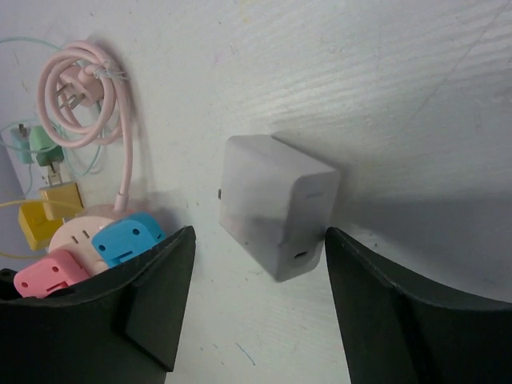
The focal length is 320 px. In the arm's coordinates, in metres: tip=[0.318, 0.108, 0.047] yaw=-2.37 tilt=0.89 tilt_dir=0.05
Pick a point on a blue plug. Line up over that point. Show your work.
Blue plug: at (138, 232)
Spot straight below the gripper: (259, 234)
Offset right in the picture ≈ -0.134 m
Offset up in the picture ≈ -0.044 m
Picture right, in the arm's axes = (cos(yaw), sin(yaw)) = (cos(-2.37), sin(-2.37)) = (-0.717, -0.697)
Picture up, in the arm's axes = (-sin(yaw), cos(yaw)) = (0.697, -0.717)
Move = offset right · picture right + offset up · picture up = -0.134 · (-0.717, -0.697) + (-0.044) · (0.697, -0.717) = (0.065, 0.125) m
Target = tip + move = (0.318, 0.108) + (0.065, 0.125) = (0.383, 0.233) m
Distance to move = √(0.065² + 0.125²) = 0.141 m
Lined up before the move (within 0.02 m)? 0.141 ≥ 0.02, so no
